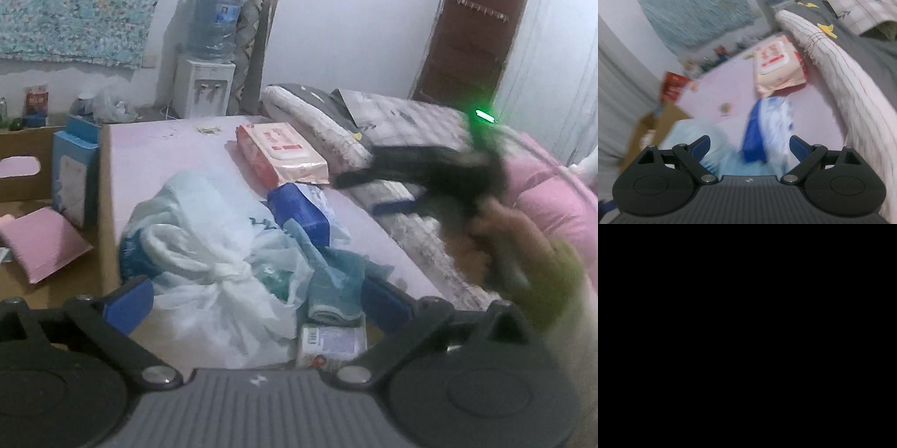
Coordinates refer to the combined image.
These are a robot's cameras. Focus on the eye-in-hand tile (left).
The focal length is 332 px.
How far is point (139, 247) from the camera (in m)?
0.271
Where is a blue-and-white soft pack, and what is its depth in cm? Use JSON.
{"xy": [301, 212], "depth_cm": 44.0}
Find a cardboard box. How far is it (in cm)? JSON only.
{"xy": [106, 183], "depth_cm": 30.4}
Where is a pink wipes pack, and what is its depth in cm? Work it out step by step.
Location: (281, 156)
Edge pixels: (244, 158), (316, 151)
Apparent size = √((316 − 244)² + (158 − 151)²) = 72 px
Physical size ≈ 13.2 cm
Distance from the camera = focal length × physical size / apparent size = 332 × 13.2 / 72 = 60.9 cm
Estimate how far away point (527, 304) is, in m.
0.212
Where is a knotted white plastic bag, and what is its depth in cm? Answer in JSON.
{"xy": [219, 276], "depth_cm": 26.8}
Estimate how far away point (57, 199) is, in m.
0.382
